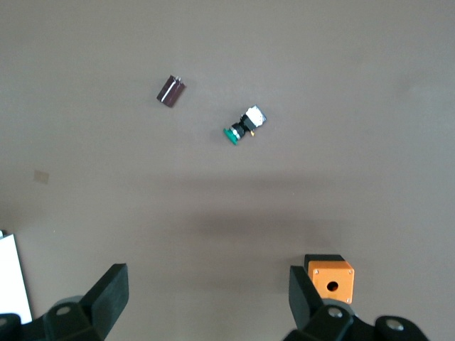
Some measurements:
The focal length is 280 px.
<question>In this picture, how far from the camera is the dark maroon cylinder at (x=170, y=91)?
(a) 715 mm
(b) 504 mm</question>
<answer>b</answer>
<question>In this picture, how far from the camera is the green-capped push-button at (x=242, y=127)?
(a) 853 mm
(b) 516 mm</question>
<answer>b</answer>
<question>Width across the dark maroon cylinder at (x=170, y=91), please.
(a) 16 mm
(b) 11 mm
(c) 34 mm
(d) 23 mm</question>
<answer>c</answer>
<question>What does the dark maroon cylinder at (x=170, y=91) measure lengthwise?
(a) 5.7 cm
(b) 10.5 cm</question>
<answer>a</answer>
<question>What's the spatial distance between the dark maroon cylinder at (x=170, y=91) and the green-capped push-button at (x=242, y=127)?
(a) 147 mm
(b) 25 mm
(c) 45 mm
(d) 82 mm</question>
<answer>a</answer>
